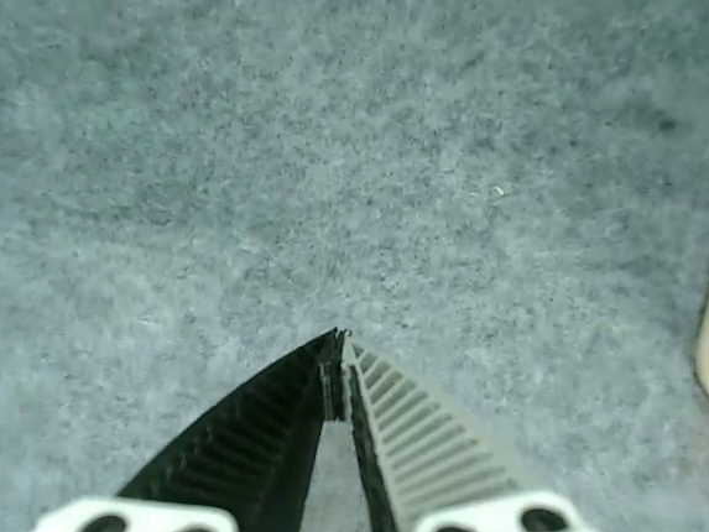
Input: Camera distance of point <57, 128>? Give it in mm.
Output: 148mm from the camera.
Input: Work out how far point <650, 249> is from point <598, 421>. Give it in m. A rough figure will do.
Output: About 0.05m apart.
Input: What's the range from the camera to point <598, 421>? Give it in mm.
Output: Looks like 158mm.
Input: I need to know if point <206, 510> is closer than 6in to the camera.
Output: yes
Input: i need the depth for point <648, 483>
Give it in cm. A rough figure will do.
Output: 16cm or so.
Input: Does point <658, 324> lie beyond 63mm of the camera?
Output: yes
